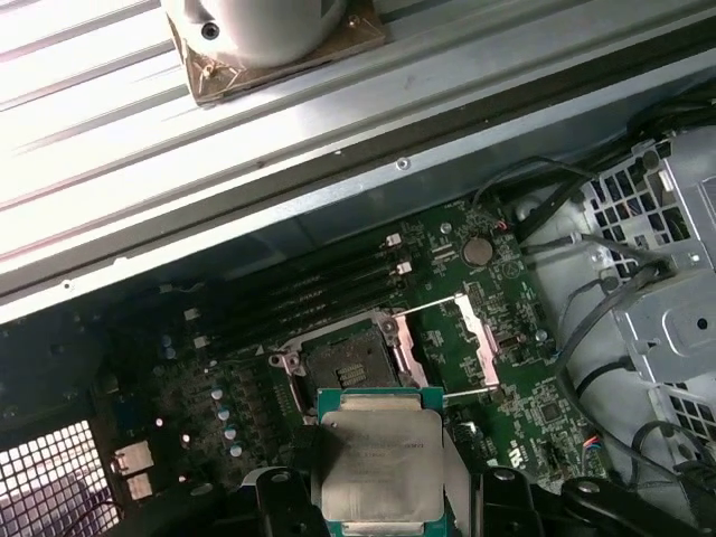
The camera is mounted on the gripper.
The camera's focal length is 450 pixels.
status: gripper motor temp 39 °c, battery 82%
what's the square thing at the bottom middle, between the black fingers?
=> a cpu
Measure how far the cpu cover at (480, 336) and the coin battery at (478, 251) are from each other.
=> 0.067m
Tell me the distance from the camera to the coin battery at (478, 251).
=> 0.311m
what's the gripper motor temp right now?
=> the gripper motor is at 39 °c.
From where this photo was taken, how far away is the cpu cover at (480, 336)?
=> 0.272m
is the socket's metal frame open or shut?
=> it's open, flipped back away from the socket.
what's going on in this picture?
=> a gripper is holding a cpu above a green motherboard inside a metal computer case, near an empty socket.
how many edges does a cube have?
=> 12 edges
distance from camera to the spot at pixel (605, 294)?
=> 0.319m
